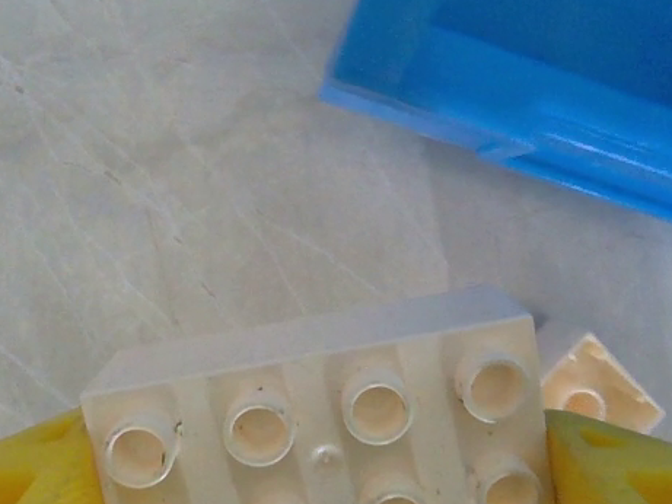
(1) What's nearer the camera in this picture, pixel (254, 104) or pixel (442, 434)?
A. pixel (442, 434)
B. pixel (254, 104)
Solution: A.
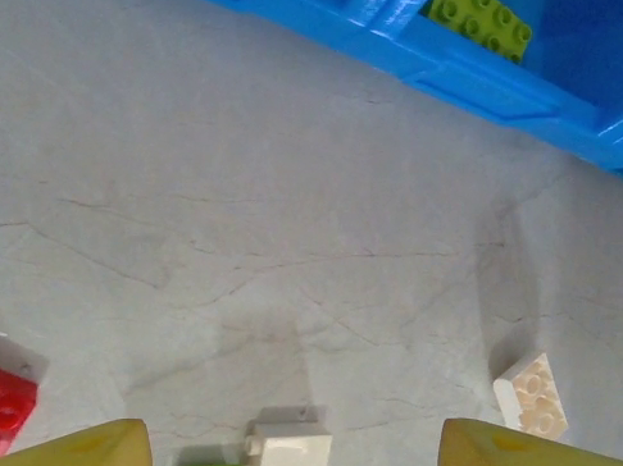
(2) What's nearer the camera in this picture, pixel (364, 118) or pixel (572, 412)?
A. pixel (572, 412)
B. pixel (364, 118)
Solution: B.
